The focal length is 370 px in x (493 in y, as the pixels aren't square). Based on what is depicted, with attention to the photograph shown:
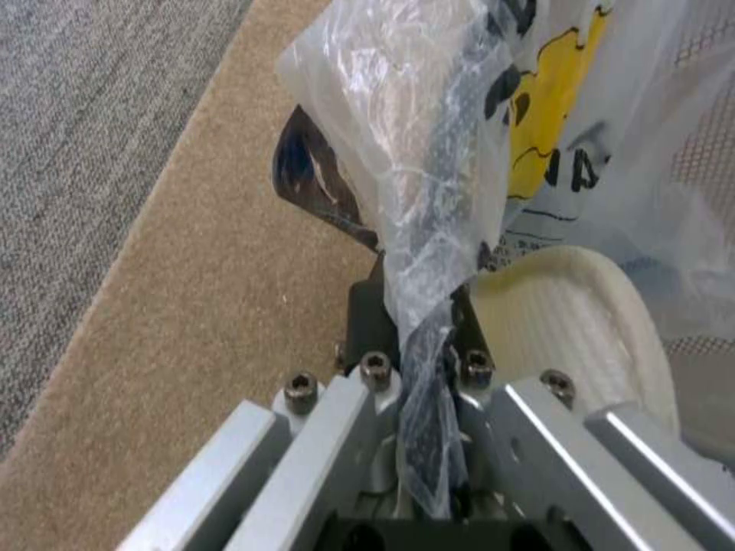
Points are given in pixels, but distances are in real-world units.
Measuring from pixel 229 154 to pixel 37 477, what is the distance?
0.255 m

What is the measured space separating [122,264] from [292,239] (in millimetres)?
150

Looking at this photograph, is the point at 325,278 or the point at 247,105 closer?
the point at 325,278

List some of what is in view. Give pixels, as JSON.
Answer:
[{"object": "slipper", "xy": [566, 313]}, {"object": "crinkly white bag", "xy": [452, 145]}]

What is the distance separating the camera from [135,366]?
0.990 ft

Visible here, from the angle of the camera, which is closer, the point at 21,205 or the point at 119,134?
the point at 21,205

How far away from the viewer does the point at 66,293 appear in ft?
1.043

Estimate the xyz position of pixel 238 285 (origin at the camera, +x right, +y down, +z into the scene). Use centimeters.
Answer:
(-11.6, 0.5, 33.9)

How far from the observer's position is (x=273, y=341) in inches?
12.89

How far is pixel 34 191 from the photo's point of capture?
0.344m

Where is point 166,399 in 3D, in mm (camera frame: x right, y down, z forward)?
(-161, 74, 298)

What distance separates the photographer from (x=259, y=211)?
368 mm

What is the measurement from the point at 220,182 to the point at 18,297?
0.592 feet

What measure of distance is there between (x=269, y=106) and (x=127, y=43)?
6.90 inches

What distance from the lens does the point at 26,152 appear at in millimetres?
356

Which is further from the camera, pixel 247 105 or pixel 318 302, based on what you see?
pixel 247 105

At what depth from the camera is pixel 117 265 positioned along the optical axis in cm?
32.8

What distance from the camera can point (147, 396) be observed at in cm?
29.6
